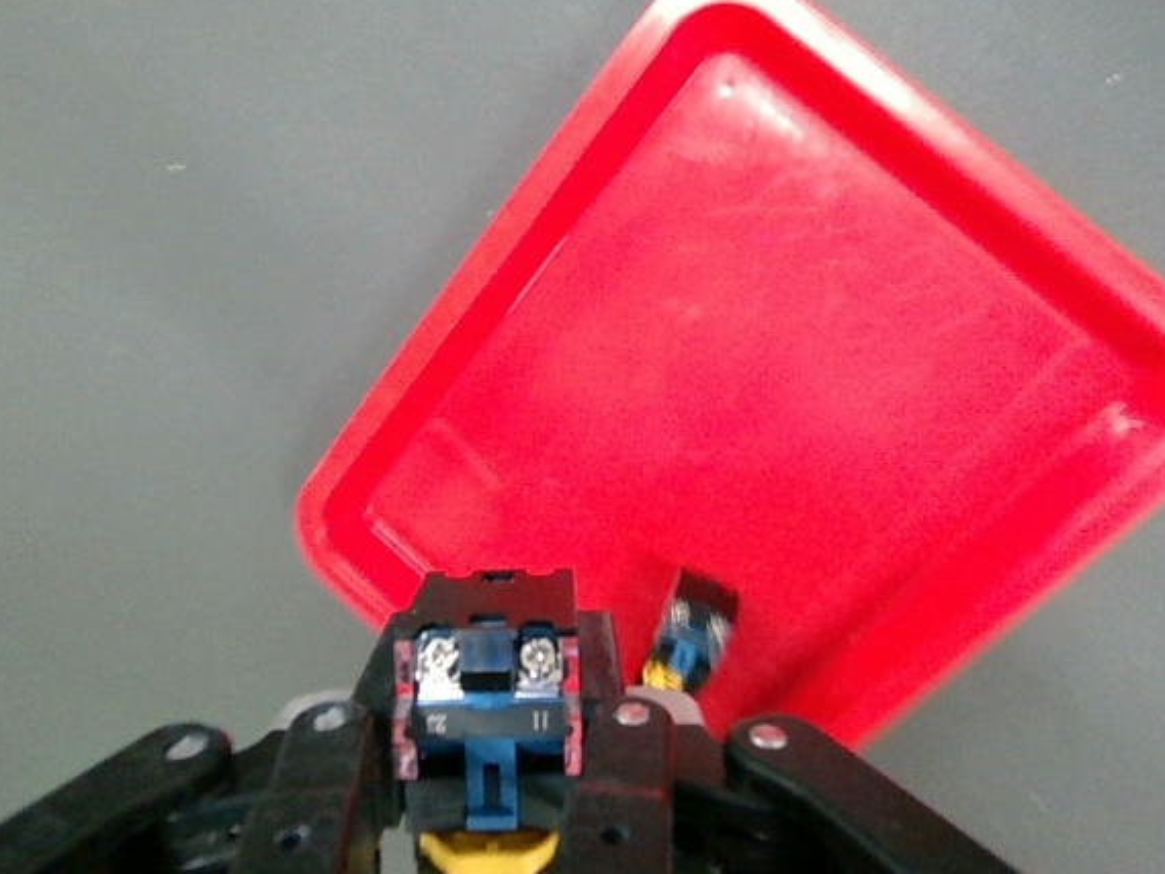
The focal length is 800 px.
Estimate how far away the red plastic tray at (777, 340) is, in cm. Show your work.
Real span ≈ 26.6 cm
Opposite edges: (487, 231), (997, 632)
Span in pixels = √((997 − 487)² + (632 − 231)²) = 649 px
Distance = focal length × real span ÷ span in pixels = 800 × 26.6 ÷ 649 = 32.8 cm
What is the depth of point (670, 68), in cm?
31.9
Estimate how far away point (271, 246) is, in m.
0.398
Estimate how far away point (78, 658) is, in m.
0.491
